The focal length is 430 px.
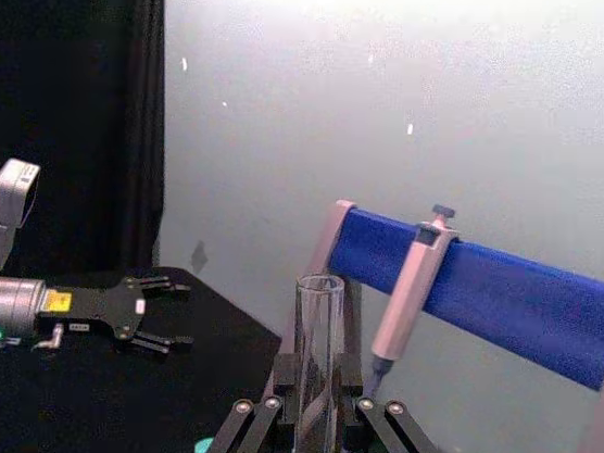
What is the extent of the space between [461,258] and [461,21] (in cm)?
27.5

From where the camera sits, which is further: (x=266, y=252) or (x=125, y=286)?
(x=266, y=252)

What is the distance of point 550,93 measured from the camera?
0.40 metres

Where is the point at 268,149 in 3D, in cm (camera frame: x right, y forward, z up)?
(-5.6, 72.9, 13.1)

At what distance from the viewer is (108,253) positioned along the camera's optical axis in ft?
3.43

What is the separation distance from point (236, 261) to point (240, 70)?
0.36 meters

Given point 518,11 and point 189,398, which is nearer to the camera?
point 518,11

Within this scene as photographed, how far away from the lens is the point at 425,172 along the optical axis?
506 millimetres

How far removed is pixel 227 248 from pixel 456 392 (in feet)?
1.66

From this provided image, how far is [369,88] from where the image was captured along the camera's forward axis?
562 millimetres

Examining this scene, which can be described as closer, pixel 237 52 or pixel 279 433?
pixel 279 433

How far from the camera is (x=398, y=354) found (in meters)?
0.35

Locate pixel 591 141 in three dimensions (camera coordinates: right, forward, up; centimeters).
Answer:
(25.6, 37.9, 7.5)

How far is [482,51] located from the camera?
0.45 metres

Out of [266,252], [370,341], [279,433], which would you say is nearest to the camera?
[279,433]

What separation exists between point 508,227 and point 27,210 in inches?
17.58

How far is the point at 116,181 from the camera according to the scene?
40.05 inches

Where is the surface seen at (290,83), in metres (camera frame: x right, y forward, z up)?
(-0.018, 0.680, 0.227)

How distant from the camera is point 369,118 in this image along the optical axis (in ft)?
1.85

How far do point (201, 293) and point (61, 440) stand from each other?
429 millimetres

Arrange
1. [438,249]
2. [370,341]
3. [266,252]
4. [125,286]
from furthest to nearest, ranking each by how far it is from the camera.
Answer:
1. [266,252]
2. [370,341]
3. [125,286]
4. [438,249]

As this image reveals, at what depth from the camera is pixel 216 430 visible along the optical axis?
48.1 centimetres

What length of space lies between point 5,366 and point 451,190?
59.5 centimetres
